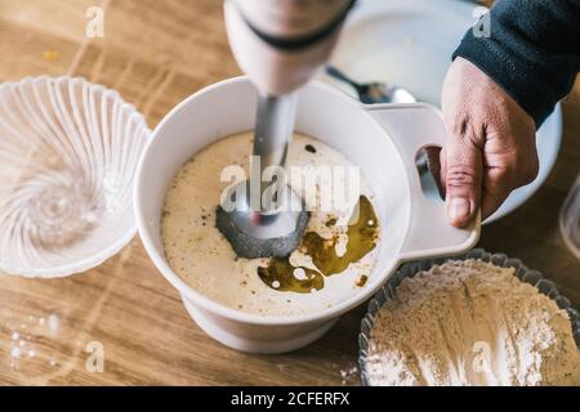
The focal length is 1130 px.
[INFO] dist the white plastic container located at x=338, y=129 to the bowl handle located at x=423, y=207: 9.1 cm
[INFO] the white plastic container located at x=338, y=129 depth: 77.1 cm
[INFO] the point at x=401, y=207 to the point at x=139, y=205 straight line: 16.6 cm
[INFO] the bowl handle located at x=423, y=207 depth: 71.8 cm
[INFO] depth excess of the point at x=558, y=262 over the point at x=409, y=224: 11.0 cm
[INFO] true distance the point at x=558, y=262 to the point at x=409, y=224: 16.5 cm
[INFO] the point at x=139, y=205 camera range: 70.1 cm
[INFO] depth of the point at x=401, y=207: 72.5 cm
